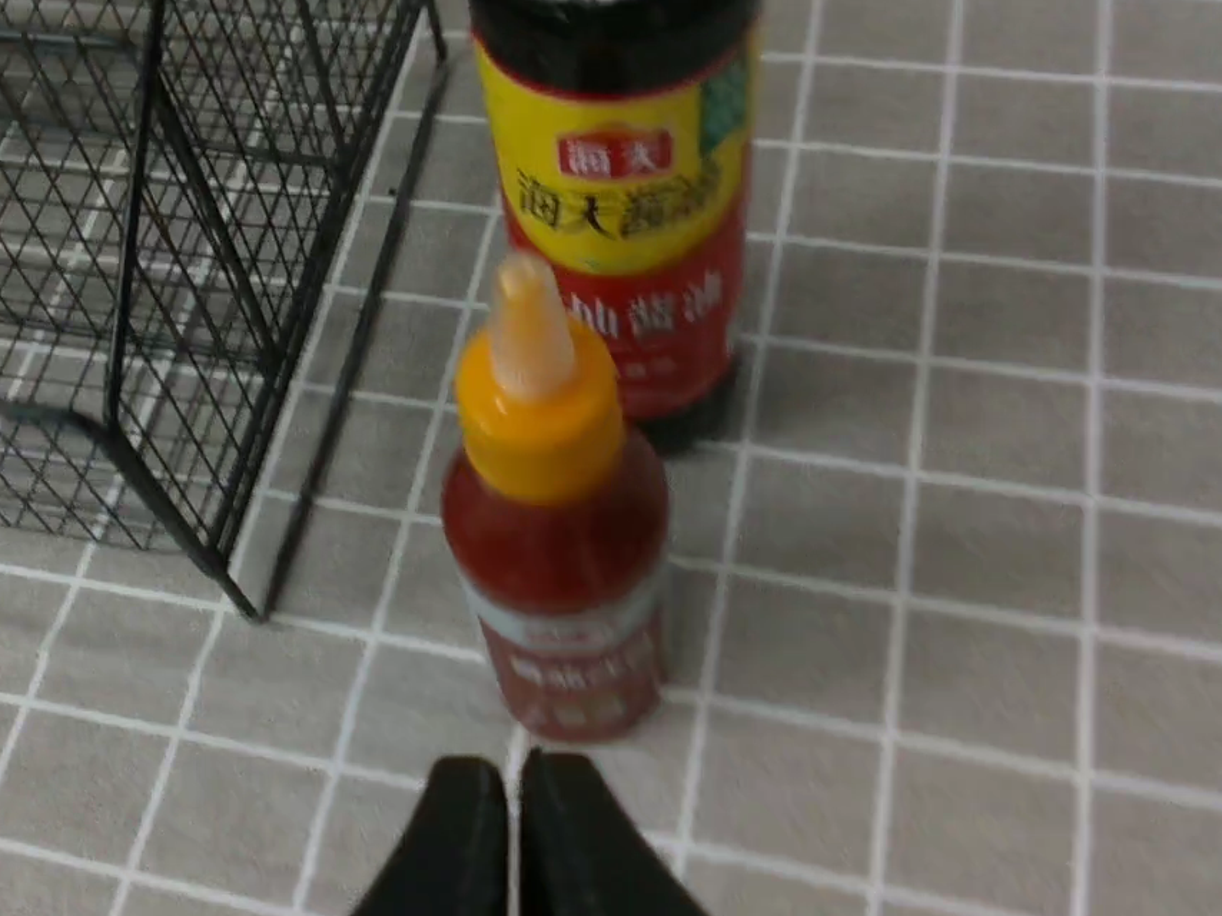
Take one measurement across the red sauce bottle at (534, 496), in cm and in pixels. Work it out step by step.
Physical size ≈ 4.9 cm
Opposite edges: (444, 495), (669, 499)
Apparent size = √((669 - 444)² + (499 - 495)²) = 225 px
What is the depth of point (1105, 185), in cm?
43.2
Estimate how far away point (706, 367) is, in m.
0.366
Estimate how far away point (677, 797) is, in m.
0.351
